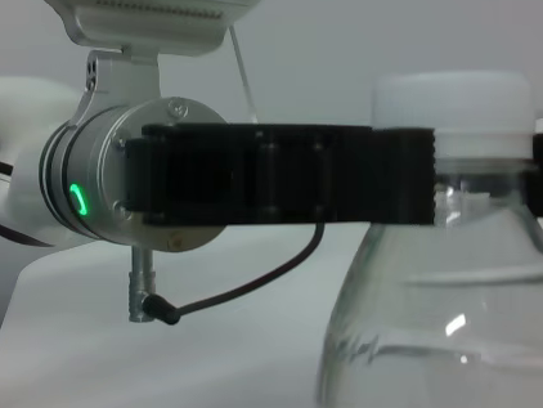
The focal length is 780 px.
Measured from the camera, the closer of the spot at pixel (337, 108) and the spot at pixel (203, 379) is the spot at pixel (203, 379).
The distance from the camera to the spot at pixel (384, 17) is 71.7 centimetres.
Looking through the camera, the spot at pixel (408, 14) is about 71.8 centimetres away.
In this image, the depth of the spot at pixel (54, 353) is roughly 56.0 centimetres.
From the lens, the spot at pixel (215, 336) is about 53.2 centimetres away.
